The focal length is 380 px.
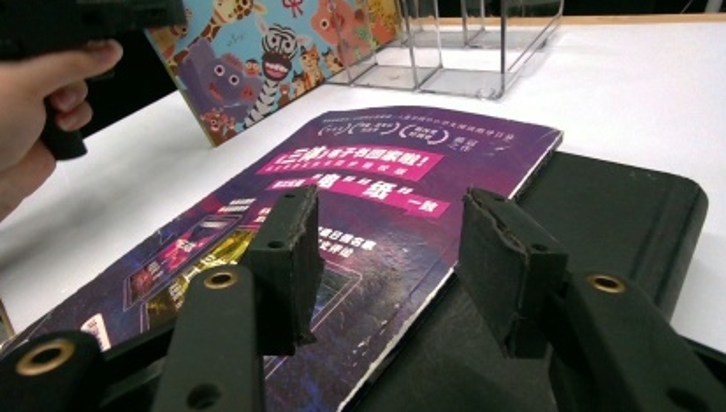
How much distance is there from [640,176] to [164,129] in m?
0.436

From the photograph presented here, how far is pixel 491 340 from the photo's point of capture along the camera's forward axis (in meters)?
0.122

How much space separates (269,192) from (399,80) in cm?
21.0

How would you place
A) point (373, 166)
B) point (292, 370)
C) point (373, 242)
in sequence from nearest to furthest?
point (292, 370), point (373, 242), point (373, 166)

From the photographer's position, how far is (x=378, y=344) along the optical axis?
12.3 centimetres

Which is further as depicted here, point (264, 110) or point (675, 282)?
point (264, 110)

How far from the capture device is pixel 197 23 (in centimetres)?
32.0

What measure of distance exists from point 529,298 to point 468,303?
63mm

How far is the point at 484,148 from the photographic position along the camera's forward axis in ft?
0.613

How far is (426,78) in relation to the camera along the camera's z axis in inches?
13.89

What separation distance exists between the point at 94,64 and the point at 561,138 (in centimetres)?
28.9

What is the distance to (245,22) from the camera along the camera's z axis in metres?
0.344

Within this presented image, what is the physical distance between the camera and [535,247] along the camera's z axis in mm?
72

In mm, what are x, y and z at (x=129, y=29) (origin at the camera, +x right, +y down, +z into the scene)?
(-160, -121, 257)

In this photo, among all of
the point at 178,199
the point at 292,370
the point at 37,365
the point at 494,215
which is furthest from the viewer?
the point at 178,199

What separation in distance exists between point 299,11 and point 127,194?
0.235 meters

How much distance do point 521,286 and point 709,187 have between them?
0.193 m

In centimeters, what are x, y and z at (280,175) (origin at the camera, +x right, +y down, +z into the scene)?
(-5.0, -1.9, 23.1)

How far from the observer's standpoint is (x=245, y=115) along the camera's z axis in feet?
1.208

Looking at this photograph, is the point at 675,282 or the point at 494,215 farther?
the point at 675,282

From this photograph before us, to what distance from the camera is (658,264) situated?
129mm

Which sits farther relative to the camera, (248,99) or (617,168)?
(248,99)

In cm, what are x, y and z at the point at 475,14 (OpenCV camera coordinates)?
(12.1, -20.6, 40.9)
